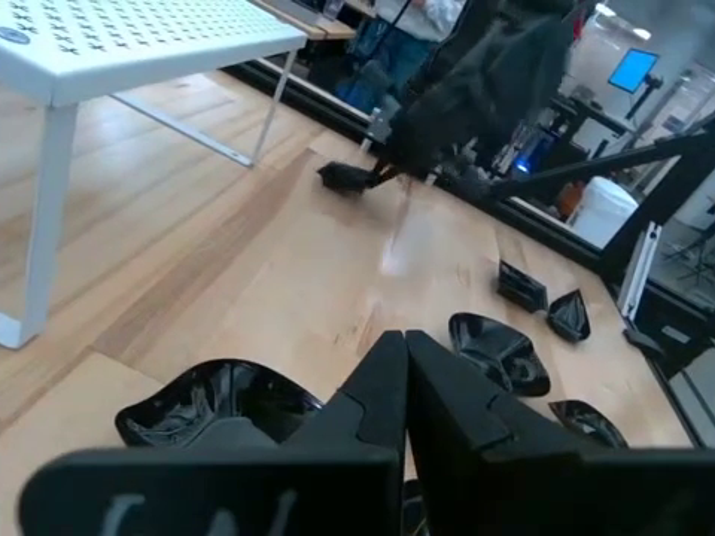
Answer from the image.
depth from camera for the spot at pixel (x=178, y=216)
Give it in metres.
0.378
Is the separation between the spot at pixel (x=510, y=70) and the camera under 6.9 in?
no
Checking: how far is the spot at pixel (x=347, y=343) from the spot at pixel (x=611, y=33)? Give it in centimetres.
431.2
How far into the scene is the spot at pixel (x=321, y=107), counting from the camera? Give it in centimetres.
74.3
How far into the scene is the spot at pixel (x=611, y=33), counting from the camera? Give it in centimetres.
369.5
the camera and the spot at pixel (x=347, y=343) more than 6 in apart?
yes
